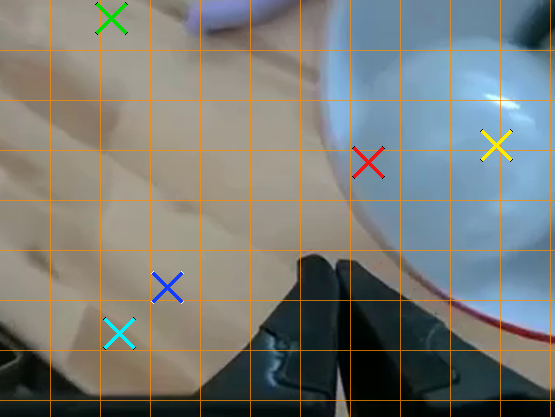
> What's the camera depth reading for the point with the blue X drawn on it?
roughly 306 mm
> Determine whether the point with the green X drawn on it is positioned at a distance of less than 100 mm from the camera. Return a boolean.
false
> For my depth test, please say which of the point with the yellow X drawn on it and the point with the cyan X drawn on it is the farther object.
the point with the cyan X drawn on it
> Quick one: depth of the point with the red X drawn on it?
roughly 122 mm
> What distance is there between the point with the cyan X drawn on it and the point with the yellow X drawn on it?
roughly 266 mm
